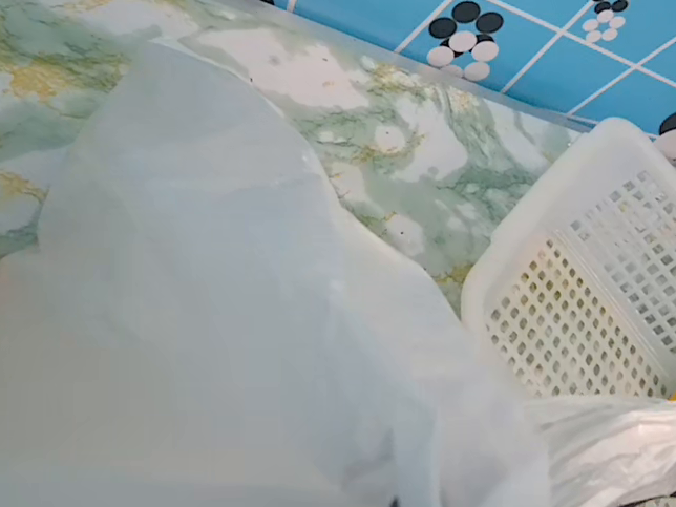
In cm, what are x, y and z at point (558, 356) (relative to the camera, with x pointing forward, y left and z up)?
(53.1, -17.0, -6.8)

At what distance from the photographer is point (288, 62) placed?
52.1 centimetres

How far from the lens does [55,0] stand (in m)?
0.451

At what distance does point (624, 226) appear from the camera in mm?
541

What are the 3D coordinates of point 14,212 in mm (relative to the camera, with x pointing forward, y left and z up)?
(397, 167, 25)

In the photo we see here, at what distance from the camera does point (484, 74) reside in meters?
0.637

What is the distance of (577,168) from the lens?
0.489 metres

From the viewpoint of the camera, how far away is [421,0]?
0.559 metres

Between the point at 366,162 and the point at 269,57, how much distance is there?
103 mm

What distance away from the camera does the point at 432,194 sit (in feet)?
1.772

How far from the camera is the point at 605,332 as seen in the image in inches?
22.28

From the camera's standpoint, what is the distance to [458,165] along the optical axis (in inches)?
22.28

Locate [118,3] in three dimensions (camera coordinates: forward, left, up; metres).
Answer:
(0.471, 0.144, 0.159)
